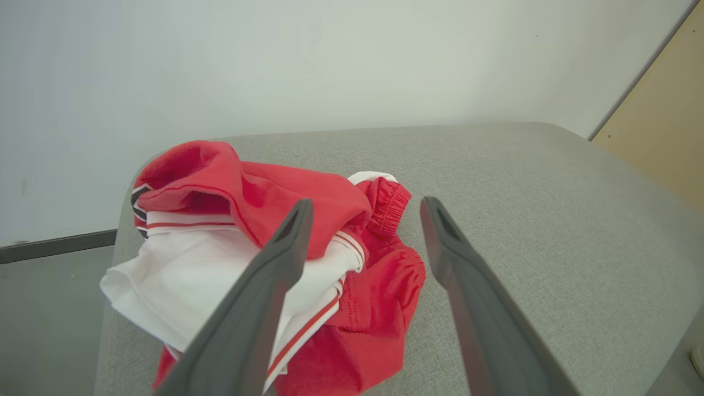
the surface at (70, 19) depth (from camera) (cm) = 33.3
depth to the surface at (652, 54) (cm) = 72.7
measured distance the surface at (107, 45) to the surface at (88, 245) (cm) = 38.9
the surface at (109, 38) → the surface at (70, 19) length (cm) = 4.5
Euclidean distance the surface at (299, 98) to the surface at (652, 54) (cm) = 100.8
